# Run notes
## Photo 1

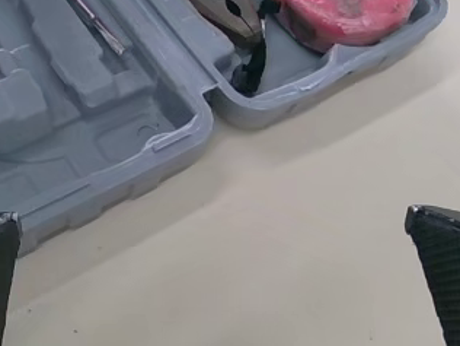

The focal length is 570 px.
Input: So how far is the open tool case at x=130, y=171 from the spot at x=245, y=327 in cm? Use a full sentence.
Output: The open tool case at x=130, y=171 and the spot at x=245, y=327 are 6.6 cm apart.
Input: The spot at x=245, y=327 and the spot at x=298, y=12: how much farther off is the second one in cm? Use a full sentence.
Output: The spot at x=298, y=12 sits deeper in the scene than the spot at x=245, y=327, by 5.9 cm.
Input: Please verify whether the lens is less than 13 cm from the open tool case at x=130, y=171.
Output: No.
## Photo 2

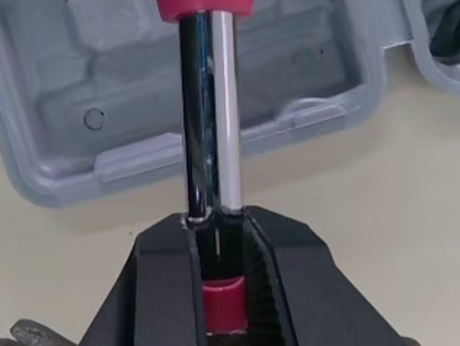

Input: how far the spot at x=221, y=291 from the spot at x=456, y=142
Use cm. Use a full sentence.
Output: The distance separating the spot at x=221, y=291 and the spot at x=456, y=142 is roughly 12.8 cm.
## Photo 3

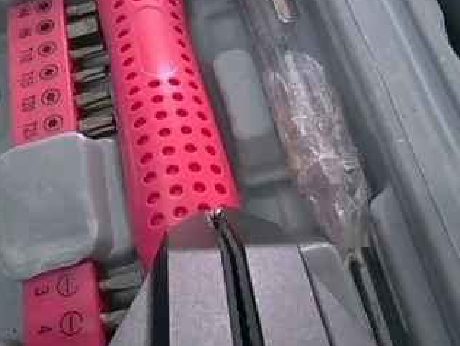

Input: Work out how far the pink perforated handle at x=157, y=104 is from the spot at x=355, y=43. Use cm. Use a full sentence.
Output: The Euclidean distance from the pink perforated handle at x=157, y=104 to the spot at x=355, y=43 measures 4.5 cm.
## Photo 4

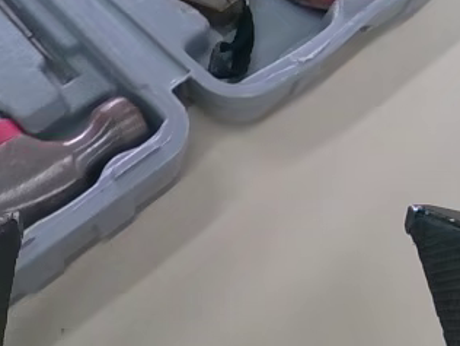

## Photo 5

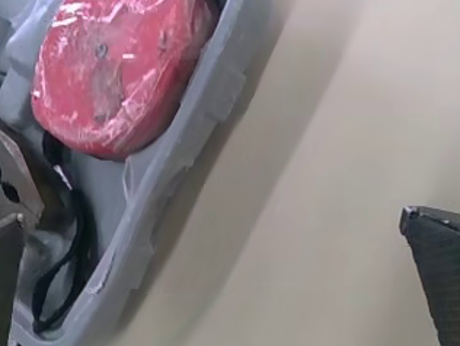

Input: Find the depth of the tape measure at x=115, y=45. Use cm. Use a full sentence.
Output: From the viewpoint of this photo, the tape measure at x=115, y=45 is 15.1 cm away.
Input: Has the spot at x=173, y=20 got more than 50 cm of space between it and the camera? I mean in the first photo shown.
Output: No.
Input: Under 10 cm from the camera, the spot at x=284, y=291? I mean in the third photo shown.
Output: Yes.
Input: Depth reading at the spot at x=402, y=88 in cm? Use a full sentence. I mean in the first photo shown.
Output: The range from the camera to the spot at x=402, y=88 is 27.1 cm.
